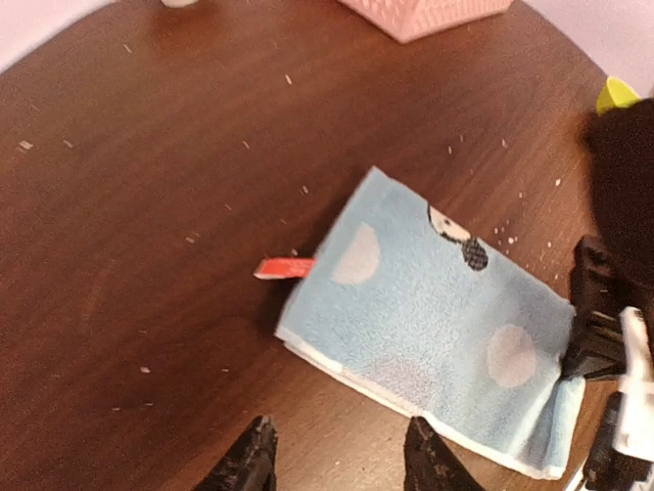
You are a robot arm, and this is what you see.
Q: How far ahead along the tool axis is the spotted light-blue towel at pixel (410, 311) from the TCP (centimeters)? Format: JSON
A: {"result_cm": 11.2}
